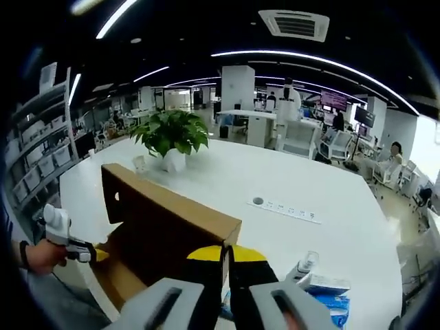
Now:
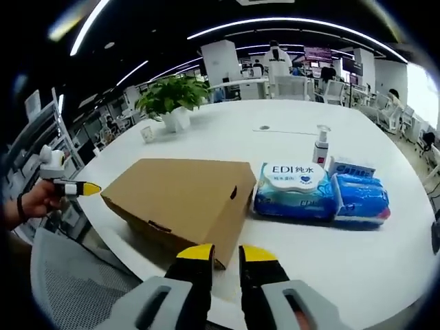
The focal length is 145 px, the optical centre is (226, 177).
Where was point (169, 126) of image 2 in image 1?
[162, 164]
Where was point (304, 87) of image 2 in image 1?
[312, 136]
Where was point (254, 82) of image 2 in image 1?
[263, 116]
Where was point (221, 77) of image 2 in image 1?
[233, 102]
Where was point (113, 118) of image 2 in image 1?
[121, 113]
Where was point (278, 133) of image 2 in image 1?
[270, 212]
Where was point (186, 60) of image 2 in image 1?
[205, 75]
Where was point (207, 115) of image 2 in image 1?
[205, 157]
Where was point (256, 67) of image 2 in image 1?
[269, 100]
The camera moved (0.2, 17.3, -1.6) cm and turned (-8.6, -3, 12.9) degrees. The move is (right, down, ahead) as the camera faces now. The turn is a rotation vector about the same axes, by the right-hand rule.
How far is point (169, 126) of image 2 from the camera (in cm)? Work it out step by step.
Match in image 1: (162, 164)
Lens distortion: too large to triangulate
Depth by eye ≈ 72.0 cm
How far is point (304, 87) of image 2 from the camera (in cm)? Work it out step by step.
Match in image 1: (312, 136)
Lens distortion: too large to triangulate
Depth by eye ≈ 149.6 cm
